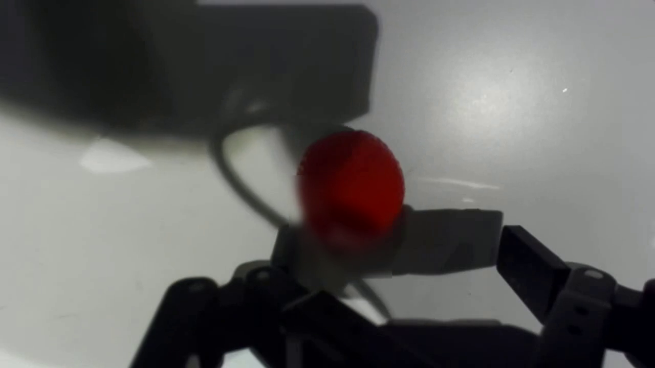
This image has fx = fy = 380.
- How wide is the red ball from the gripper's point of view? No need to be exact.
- About 39 mm
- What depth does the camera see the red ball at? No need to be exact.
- About 132 mm
